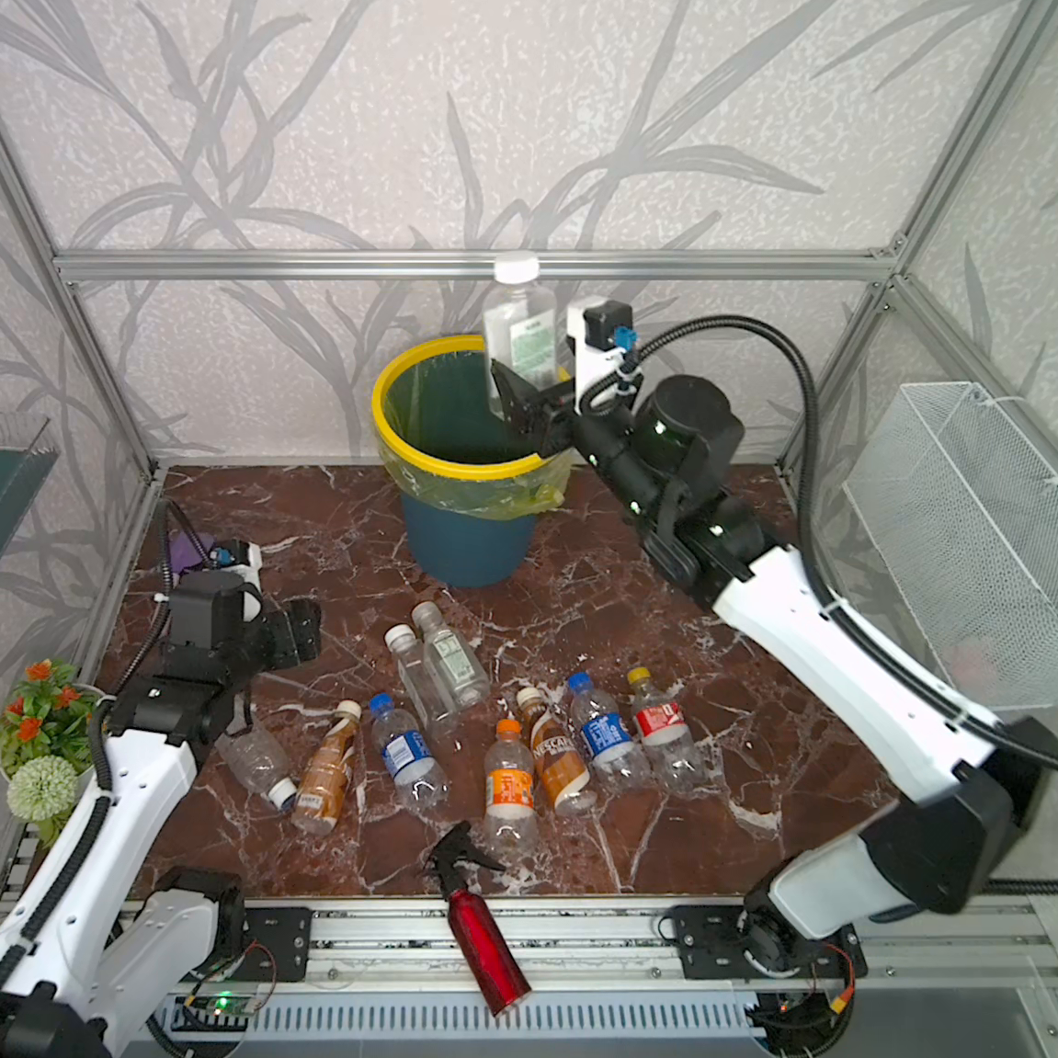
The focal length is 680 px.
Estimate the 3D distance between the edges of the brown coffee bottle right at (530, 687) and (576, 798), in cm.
16.2
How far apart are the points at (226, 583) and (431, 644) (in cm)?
38.7
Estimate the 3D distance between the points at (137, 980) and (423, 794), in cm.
36.2
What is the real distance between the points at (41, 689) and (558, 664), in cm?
66.0
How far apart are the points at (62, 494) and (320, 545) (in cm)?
39.7
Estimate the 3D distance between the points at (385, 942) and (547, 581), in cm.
54.6
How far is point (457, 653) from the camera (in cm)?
92.2
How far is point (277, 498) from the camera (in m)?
1.198
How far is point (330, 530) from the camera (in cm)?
115.1
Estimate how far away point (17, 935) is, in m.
0.411
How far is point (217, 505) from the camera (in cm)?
118.6
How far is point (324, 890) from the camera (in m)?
0.794
